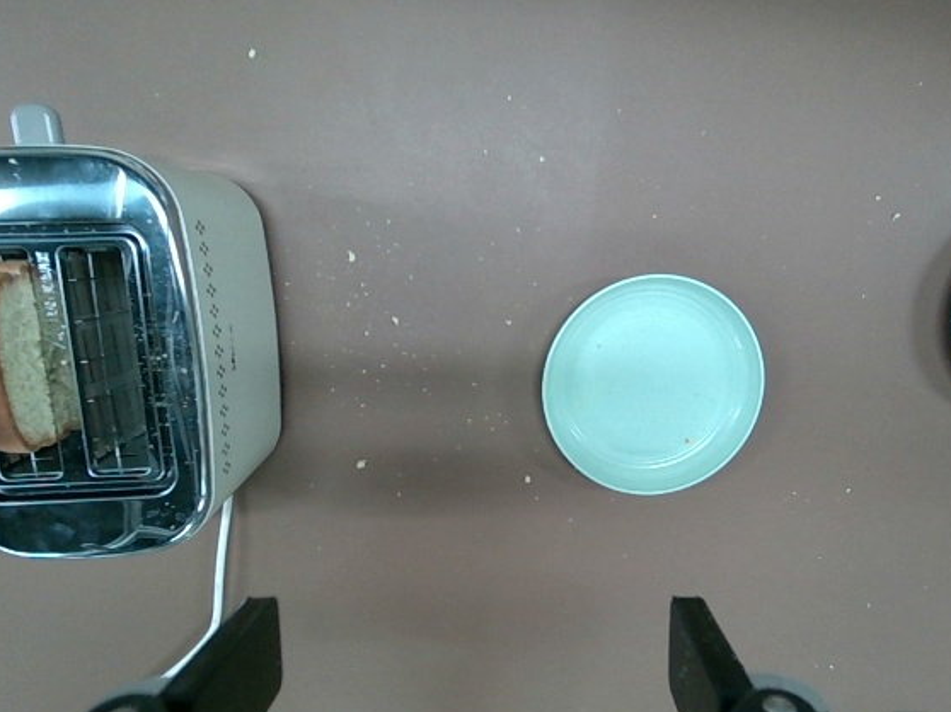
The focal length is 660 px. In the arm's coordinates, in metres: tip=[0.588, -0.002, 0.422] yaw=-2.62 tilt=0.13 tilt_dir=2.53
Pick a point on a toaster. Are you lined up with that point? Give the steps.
Toaster: pixel (147, 252)
Going straight down, the gripper lands at: (479, 332)
Gap right in the picture: about -0.188 m
Gap up in the picture: about 0.082 m
Picture right, in the arm's axes = (cos(yaw), sin(yaw)) = (cos(-2.62), sin(-2.62)) = (-0.867, -0.498)
Picture up, in the arm's axes = (-sin(yaw), cos(yaw)) = (0.498, -0.867)
Move = gap right * picture right + gap up * picture up = -0.188 * (-0.867, -0.498) + 0.082 * (0.498, -0.867) = (0.204, 0.023) m
New position = tip + move = (0.588, -0.002) + (0.204, 0.023) = (0.792, 0.021) m
Length of the move = sqrt(0.204^2 + 0.023^2) = 0.205 m
Lined up (within 0.02 m)? 0.205 >= 0.02, so no
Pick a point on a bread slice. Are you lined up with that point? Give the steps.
Bread slice: pixel (23, 404)
Going straight down, the gripper lands at: (479, 332)
Gap right in the picture: about -0.245 m
Gap up in the picture: about 0.005 m, ignoring height (the point only appears below the landing spot because of the viewpoint)
Picture right, in the arm's axes = (cos(yaw), sin(yaw)) = (cos(-2.62), sin(-2.62)) = (-0.867, -0.498)
Picture up, in the arm's axes = (-sin(yaw), cos(yaw)) = (0.498, -0.867)
Move = gap right * picture right + gap up * picture up = -0.245 * (-0.867, -0.498) + 0.005 * (0.498, -0.867) = (0.215, 0.118) m
New position = tip + move = (0.588, -0.002) + (0.215, 0.118) = (0.803, 0.116) m
Length of the move = sqrt(0.215^2 + 0.118^2) = 0.245 m
Lined up (within 0.02 m)? 0.245 >= 0.02, so no
